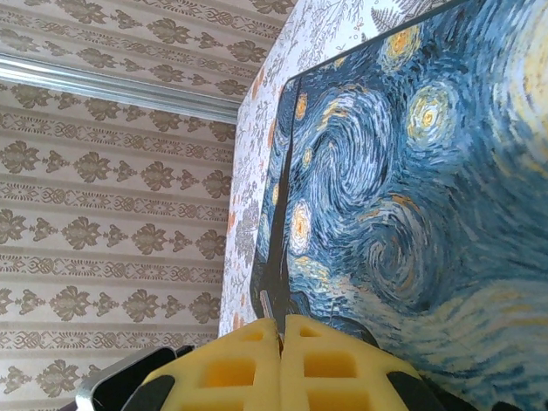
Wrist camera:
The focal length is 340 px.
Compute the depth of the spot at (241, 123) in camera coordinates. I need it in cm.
Approximately 70.0 cm.
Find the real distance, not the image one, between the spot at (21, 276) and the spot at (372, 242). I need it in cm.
Approximately 77.8 cm.
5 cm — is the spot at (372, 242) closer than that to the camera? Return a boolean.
False
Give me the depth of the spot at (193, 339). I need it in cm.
Approximately 74.4 cm.
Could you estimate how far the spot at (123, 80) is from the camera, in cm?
Approximately 74.0 cm.
